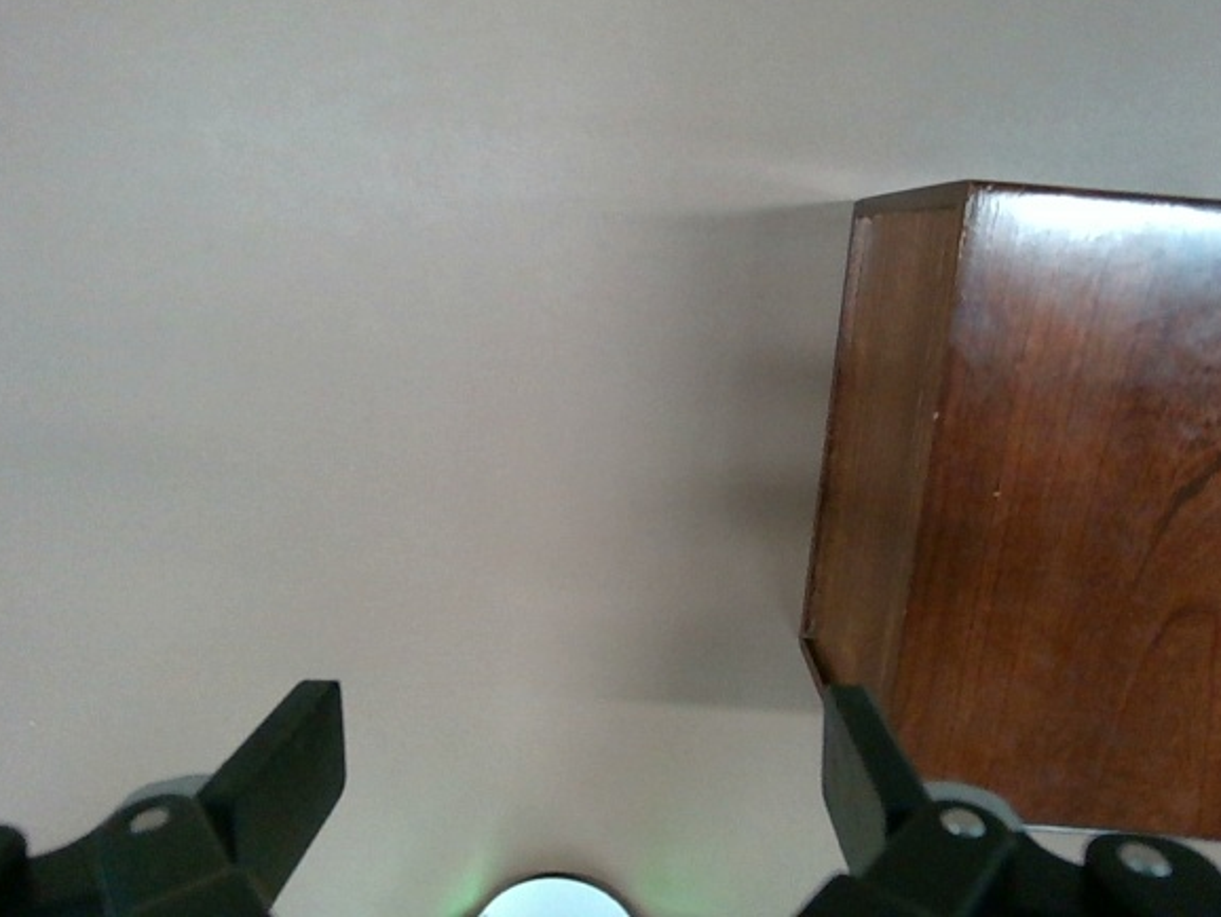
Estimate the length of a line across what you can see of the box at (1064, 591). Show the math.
True size: about 33.8 cm
Edge pixels: (1044, 821), (1099, 194)
Size in the image = sqrt((1099 - 1044)^2 + (821 - 194)^2) = 629 px
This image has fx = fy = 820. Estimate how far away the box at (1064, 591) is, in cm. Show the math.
Depth = focal length * true size / size in the image = 820 * 33.8 / 629 = 44.1 cm
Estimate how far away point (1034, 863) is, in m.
0.108
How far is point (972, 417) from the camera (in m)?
0.405
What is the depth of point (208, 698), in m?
0.673
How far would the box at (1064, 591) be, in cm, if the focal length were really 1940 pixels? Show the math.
Depth = focal length * true size / size in the image = 1940 * 33.8 / 629 = 104.2 cm
